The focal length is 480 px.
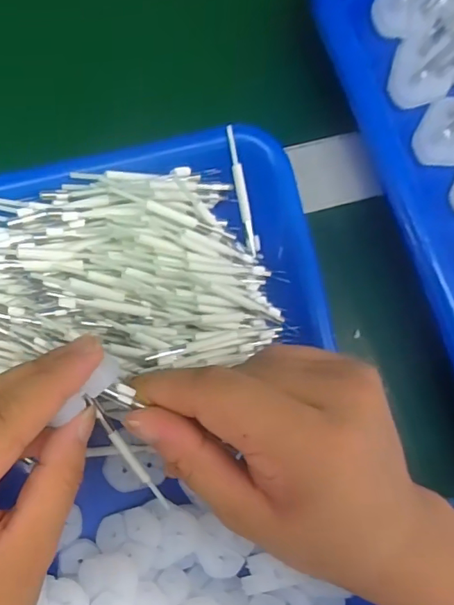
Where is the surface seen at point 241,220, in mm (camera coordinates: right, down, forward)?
(3, -39, 301)

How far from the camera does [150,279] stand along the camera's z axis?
0.248 m

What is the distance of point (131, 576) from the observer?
21.2 centimetres

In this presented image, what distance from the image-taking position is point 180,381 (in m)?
0.183

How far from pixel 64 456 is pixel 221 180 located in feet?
0.605

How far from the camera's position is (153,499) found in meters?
0.244

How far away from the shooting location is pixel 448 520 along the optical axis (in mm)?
234

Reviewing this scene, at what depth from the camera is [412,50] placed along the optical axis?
14.02 inches

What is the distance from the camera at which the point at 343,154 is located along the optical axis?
0.348 m

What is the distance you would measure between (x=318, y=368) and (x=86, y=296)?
0.370 feet

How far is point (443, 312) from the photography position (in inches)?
12.55

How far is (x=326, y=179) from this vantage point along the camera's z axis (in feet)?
1.146

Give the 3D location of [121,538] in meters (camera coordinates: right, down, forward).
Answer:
(-0.055, 0.125, 0.229)

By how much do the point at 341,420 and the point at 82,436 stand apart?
95 millimetres

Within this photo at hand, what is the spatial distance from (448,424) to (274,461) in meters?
0.218

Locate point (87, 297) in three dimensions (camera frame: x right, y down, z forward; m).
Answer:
(-0.070, -0.001, 0.237)
